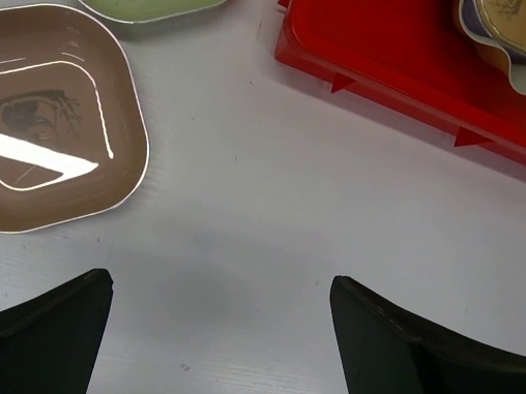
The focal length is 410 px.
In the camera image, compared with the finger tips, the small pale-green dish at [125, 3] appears higher.
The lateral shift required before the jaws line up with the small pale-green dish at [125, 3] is 80 millimeters to the left.
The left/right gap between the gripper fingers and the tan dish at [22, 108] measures 151 millimeters to the left.
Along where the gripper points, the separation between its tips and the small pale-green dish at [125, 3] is 250 millimeters.
